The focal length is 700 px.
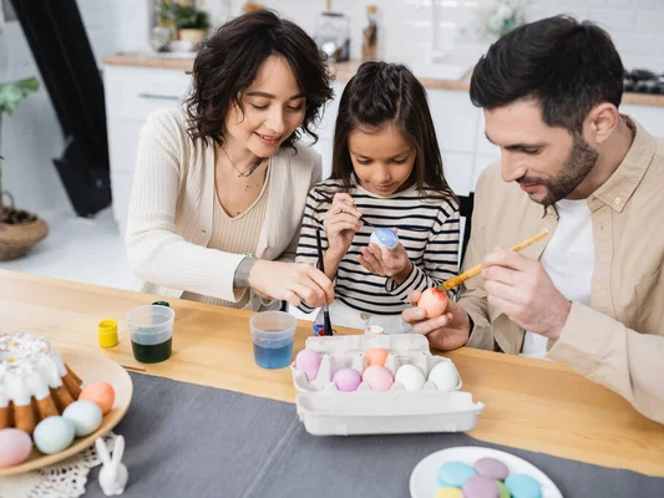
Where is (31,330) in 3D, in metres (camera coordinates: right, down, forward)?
(-0.61, 0.17, 1.42)

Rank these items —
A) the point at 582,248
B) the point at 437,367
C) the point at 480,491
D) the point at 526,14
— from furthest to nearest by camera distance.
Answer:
the point at 526,14, the point at 582,248, the point at 437,367, the point at 480,491

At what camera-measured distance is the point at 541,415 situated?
4.03ft

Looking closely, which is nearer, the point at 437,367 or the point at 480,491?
the point at 480,491

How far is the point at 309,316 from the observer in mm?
3044

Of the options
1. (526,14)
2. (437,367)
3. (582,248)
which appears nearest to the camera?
(437,367)

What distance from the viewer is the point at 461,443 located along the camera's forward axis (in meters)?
1.14

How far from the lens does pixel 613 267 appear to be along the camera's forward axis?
146 centimetres

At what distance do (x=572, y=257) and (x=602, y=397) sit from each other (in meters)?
0.39

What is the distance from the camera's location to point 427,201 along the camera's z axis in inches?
70.0

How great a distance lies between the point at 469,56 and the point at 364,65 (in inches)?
90.4

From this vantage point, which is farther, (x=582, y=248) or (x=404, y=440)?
(x=582, y=248)

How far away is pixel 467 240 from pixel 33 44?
9.64 ft

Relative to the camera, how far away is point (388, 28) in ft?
12.9

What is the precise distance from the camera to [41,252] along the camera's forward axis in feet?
12.2

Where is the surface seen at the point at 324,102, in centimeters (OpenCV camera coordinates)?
(-2, -37, 178)

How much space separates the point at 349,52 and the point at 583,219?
2.66m

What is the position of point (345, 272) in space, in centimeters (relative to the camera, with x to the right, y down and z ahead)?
(4, 6, 181)

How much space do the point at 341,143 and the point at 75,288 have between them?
721 mm

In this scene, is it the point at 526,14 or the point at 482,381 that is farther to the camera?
the point at 526,14

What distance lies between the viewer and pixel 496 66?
1329mm

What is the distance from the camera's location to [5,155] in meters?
3.89

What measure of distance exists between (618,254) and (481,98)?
436 mm
